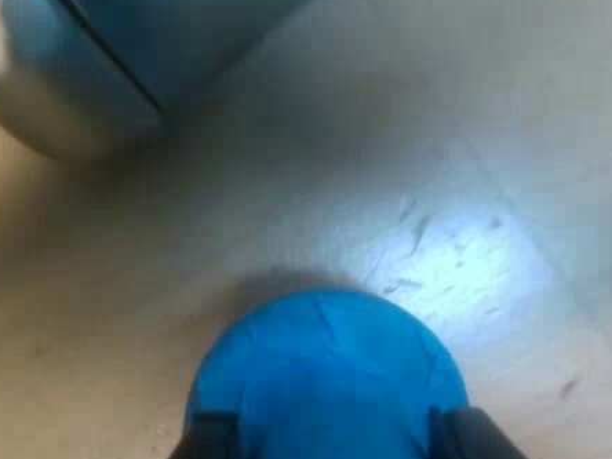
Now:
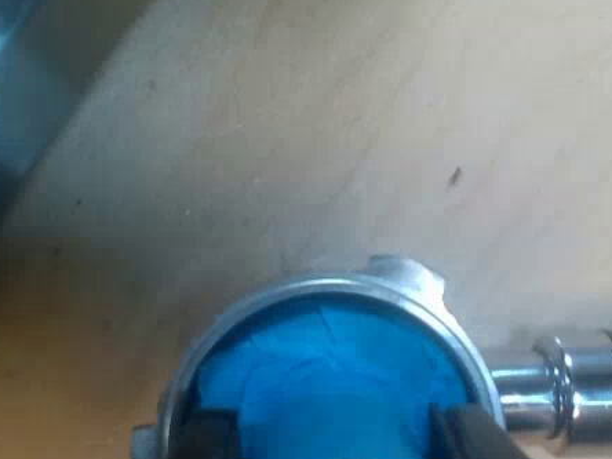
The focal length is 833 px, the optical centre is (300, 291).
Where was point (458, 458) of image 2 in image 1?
on the gripper
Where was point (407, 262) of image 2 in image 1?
out of view
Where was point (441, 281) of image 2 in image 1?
out of view
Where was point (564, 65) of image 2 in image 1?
out of view
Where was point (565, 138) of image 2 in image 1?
out of view
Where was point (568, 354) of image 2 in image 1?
out of view
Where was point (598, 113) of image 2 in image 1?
out of view
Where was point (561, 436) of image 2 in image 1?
out of view
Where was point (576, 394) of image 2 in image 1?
out of view
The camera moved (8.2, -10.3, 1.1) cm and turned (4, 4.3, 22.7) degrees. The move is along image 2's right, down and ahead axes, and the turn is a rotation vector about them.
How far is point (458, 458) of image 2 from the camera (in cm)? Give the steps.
Match in image 1: it moves with the camera, so can't triangulate
Depth ≈ 10.0 cm
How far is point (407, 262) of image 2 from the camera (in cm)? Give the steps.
Match in image 1: out of view, so can't triangulate
Depth ≈ 15.1 cm
